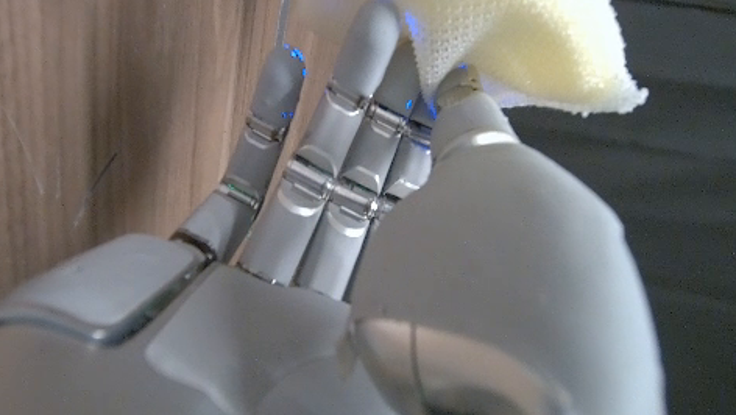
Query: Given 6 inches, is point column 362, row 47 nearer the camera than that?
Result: Yes.
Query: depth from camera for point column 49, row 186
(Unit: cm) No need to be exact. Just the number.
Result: 14
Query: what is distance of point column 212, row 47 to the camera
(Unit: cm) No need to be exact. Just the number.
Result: 22
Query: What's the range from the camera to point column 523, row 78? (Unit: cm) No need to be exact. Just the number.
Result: 11
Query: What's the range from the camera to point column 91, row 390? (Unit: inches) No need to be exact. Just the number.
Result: 2
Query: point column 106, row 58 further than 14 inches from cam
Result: No.
